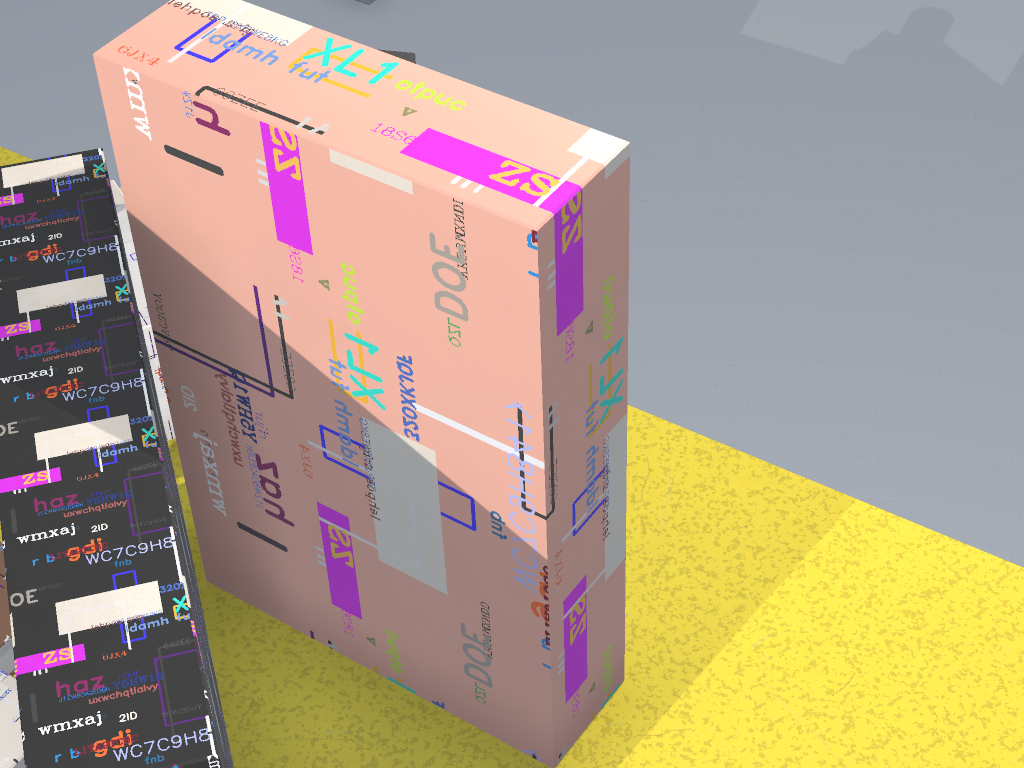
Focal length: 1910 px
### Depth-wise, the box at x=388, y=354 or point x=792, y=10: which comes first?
The box at x=388, y=354.

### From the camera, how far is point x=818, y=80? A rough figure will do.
2.57 m.

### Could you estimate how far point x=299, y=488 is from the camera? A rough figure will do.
0.78 m.

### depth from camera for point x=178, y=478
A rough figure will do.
0.93 m.

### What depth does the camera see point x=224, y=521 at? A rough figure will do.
0.83 m.

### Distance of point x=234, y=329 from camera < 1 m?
Yes.

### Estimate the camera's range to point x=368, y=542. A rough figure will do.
0.77 m.

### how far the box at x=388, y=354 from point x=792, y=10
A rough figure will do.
2.13 m.

